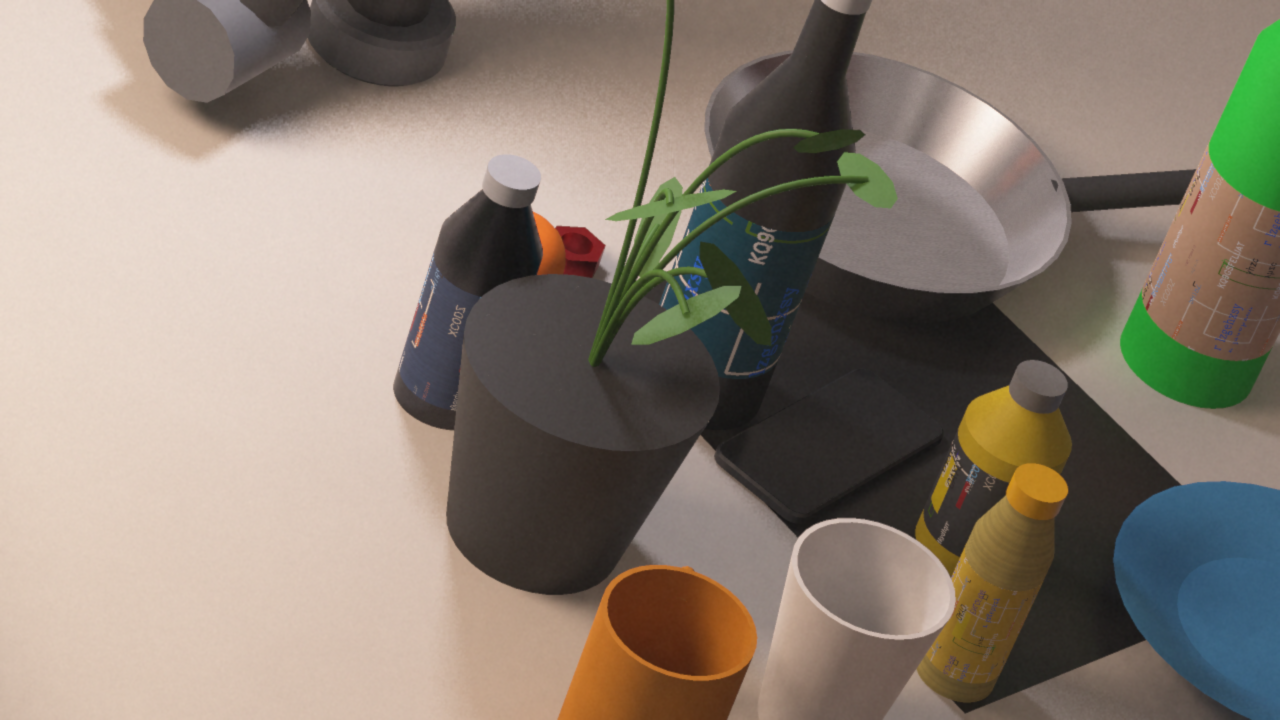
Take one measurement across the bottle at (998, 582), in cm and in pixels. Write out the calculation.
Actual size ≈ 4.5 cm
Edge pixels: (957, 564), (1034, 599)
Size in pixels = √((1034 − 957)² + (599 − 564)²) = 85 px
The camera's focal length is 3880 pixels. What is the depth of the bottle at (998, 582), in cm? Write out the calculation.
Distance = focal length × actual size / size in pixels = 3880 × 4.5 / 85 = 205.4 cm
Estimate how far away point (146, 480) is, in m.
2.086
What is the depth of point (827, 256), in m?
2.402
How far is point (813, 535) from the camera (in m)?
2.038
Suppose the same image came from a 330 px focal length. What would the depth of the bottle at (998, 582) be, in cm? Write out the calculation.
Distance = focal length × actual size / size in pixels = 330 × 4.5 / 85 = 17.5 cm
